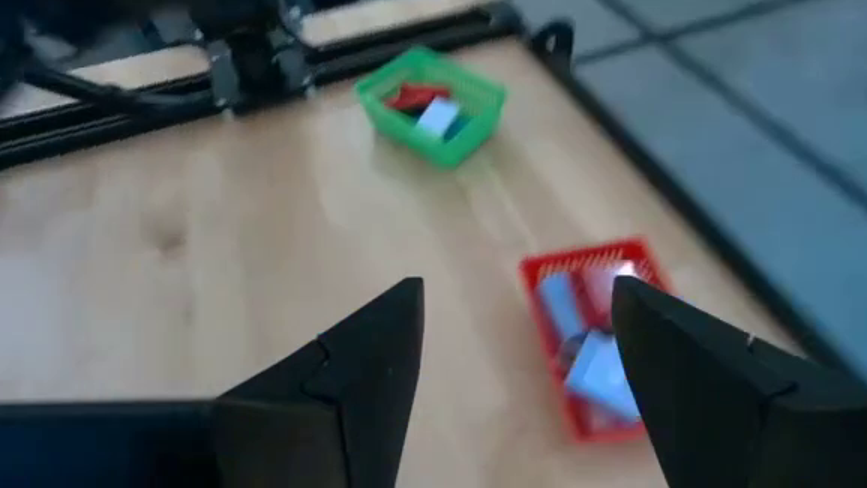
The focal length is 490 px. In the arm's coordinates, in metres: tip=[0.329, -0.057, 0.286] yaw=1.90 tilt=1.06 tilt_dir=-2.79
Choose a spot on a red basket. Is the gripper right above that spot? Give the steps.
Red basket: at (594, 427)
Where the gripper would land: below the image
Offset right in the image ≈ 0.063 m
Offset up in the image ≈ 0.056 m
Image right, in the arm's axes = (cos(yaw), sin(yaw)) = (cos(1.90), sin(1.90)) = (-0.323, 0.946)
Image up, in the arm's axes = (-sin(yaw), cos(yaw)) = (-0.946, -0.323)
Move = offset right × image right + offset up × image up = 0.063 × (-0.323, 0.946) + 0.056 × (-0.946, -0.323) = (-0.073, 0.042) m
Goal = tip + move = (0.329, -0.057) + (-0.073, 0.042) = (0.256, -0.015) m
Distance to move = √((-0.073)² + 0.042²) = 0.084 m
Lined up (within 0.02 m)? 0.084 ≥ 0.02, so no
